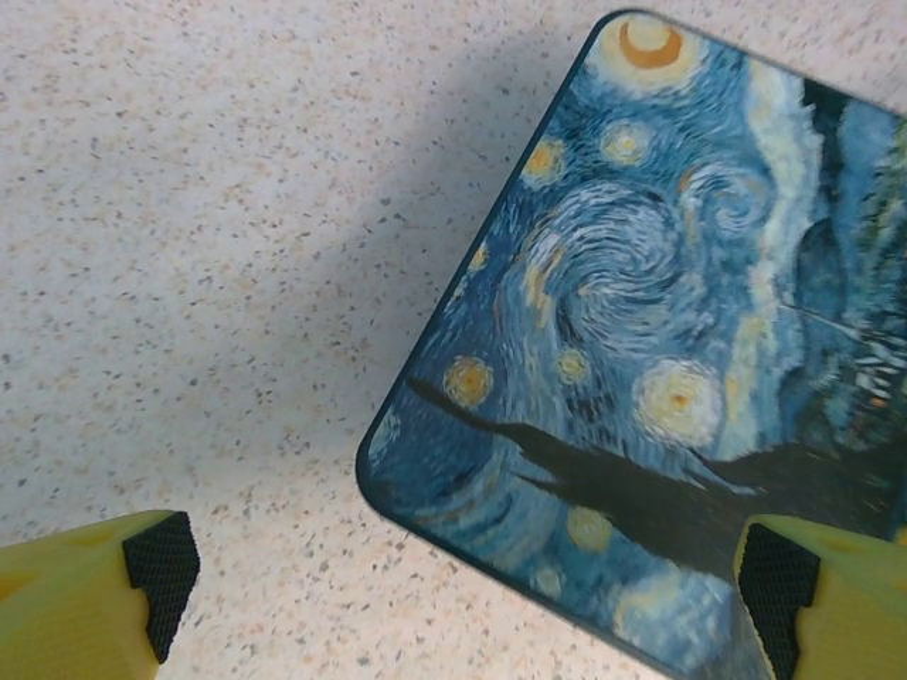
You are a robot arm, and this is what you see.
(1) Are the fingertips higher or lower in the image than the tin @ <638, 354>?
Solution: Lower.
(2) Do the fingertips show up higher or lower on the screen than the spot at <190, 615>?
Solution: Higher.
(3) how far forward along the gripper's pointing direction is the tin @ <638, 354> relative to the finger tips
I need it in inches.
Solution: ~2.4 in.
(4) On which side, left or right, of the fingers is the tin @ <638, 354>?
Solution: Right.
